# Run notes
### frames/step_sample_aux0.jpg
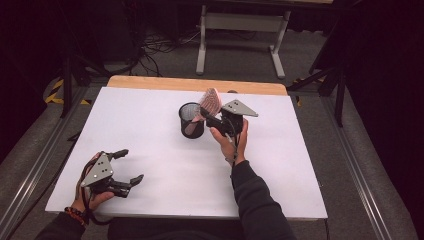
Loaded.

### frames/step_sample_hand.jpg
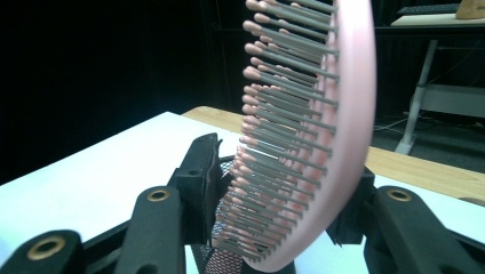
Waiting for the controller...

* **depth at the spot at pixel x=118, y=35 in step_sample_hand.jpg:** 42.2 inches
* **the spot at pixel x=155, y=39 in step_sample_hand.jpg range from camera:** 47.2 inches
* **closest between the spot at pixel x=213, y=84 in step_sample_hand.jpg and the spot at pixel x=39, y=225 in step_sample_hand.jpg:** the spot at pixel x=39, y=225 in step_sample_hand.jpg
